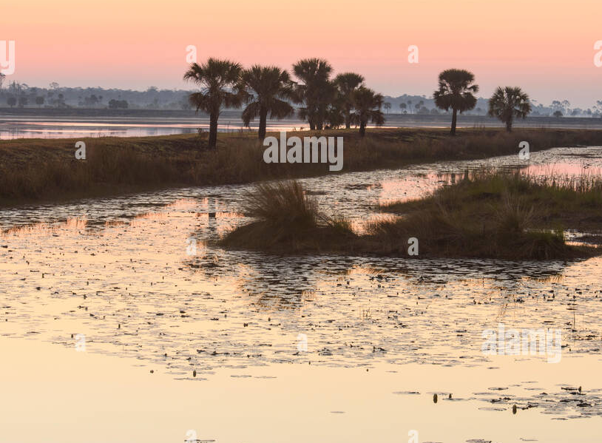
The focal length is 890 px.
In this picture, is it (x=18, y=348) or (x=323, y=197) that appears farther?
(x=323, y=197)

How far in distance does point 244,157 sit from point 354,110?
33253mm

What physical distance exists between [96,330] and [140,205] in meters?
20.2

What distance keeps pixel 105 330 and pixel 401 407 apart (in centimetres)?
527

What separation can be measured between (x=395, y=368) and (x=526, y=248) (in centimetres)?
1067

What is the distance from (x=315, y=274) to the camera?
1821cm

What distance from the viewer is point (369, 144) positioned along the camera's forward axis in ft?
209

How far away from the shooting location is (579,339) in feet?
41.1

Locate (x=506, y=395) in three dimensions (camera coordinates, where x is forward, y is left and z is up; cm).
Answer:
(983, -224, -190)

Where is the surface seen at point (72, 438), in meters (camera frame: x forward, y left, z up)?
(8.34, 2.11, -2.00)

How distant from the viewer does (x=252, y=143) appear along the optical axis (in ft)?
165

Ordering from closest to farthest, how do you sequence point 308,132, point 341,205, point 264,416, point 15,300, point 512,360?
point 264,416 → point 512,360 → point 15,300 → point 341,205 → point 308,132

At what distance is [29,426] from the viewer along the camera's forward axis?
869cm

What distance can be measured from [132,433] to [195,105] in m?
45.9

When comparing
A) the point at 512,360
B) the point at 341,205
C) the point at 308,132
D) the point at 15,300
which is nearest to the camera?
the point at 512,360

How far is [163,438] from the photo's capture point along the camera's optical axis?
8.29m

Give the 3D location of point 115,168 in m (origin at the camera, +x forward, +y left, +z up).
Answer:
(39.52, 8.25, 2.33)

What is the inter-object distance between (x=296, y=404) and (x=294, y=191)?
13.3 metres

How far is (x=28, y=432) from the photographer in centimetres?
850

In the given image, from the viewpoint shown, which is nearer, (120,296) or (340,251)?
(120,296)

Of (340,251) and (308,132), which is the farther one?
(308,132)

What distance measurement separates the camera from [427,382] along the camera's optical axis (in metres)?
10.3

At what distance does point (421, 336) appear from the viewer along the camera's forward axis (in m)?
12.7
